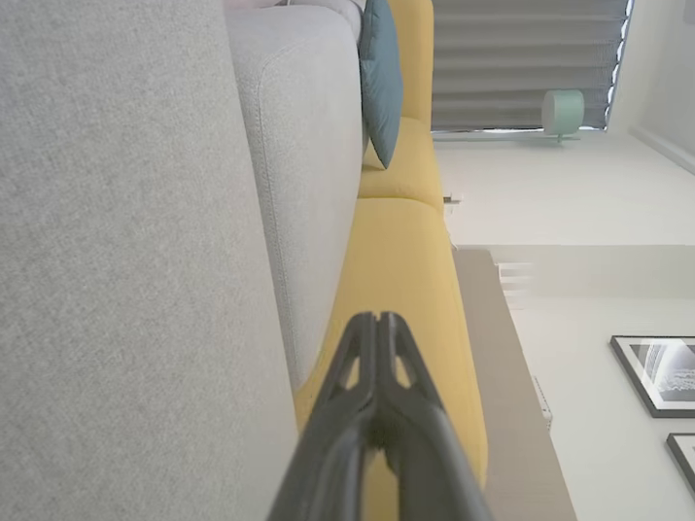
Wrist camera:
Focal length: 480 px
The range from the camera to pixel (48, 461) is 174 mm.
Pixel (260, 124) and pixel (34, 19) are 430 mm apart.
Of pixel (570, 93) and pixel (260, 124), the shallower in depth is pixel (260, 124).
The extra depth of pixel (598, 65) over pixel (546, 505) is 2495 mm.
The estimated depth of pixel (365, 204) from the camera is 1711 mm.
The camera is separated from pixel (34, 19) by 174 mm.
